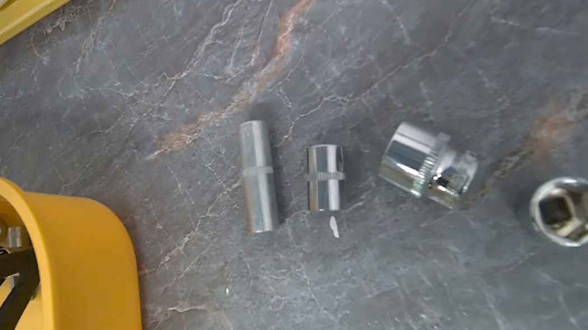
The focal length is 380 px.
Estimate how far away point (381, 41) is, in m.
0.16
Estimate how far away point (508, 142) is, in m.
0.14
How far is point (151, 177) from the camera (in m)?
0.21
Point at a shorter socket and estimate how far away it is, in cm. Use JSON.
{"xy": [326, 175], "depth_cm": 15.4}
